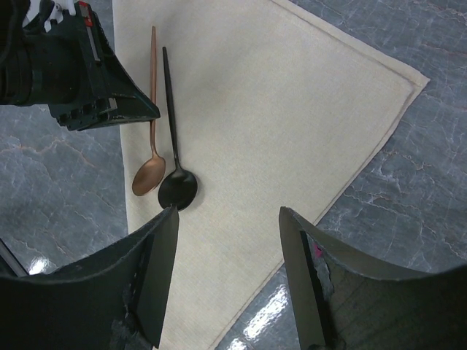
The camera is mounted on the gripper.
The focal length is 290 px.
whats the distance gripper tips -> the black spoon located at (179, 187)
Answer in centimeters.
approx 18.5 centimetres

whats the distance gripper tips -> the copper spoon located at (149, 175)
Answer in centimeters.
approx 19.9 centimetres

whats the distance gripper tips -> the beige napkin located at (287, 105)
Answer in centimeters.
approx 20.5 centimetres

